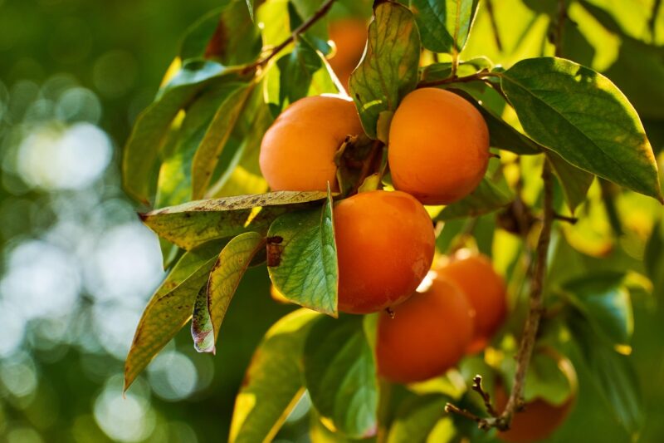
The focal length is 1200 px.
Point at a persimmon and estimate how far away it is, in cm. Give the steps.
Position in the image: (381, 249)
Opposite edges: (366, 312), (393, 192)
Size in the image = sqrt((393 - 366)^2 + (312 - 192)^2) = 123 px
Physical size ≈ 6.6 cm
Depth = focal length * physical size / size in the image = 1200 * 6.6 / 123 = 64.4 cm
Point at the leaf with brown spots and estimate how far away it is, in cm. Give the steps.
Position in the image: (224, 216)
Opposite edges: (149, 228), (325, 196)
Size in the image = sqrt((325 - 149)^2 + (228 - 196)^2) = 179 px
Physical size ≈ 10.2 cm
Depth = focal length * physical size / size in the image = 1200 * 10.2 / 179 = 68.4 cm
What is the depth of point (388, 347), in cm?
85.8
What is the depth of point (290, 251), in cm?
64.2
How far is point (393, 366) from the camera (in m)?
0.864
